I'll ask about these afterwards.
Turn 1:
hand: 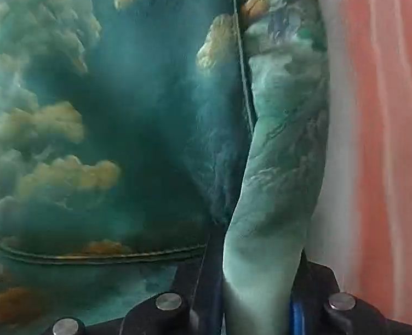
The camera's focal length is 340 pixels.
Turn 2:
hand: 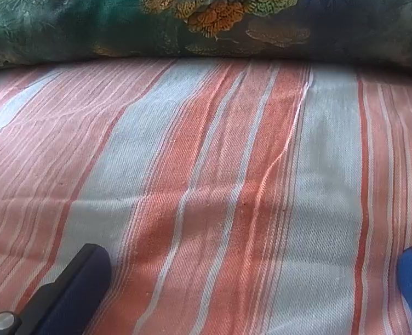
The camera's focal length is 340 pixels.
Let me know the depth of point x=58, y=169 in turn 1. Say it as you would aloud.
six inches

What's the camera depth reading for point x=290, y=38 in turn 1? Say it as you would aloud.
six inches

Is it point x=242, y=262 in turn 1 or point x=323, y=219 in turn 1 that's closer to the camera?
point x=242, y=262 in turn 1

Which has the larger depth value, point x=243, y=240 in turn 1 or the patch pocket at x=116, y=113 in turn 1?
the patch pocket at x=116, y=113 in turn 1

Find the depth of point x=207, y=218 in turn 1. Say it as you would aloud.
six inches

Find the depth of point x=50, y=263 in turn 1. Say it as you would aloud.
six inches

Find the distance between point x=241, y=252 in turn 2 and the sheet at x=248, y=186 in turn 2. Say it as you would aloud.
one inch

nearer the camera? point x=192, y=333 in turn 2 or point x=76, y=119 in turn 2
point x=192, y=333 in turn 2

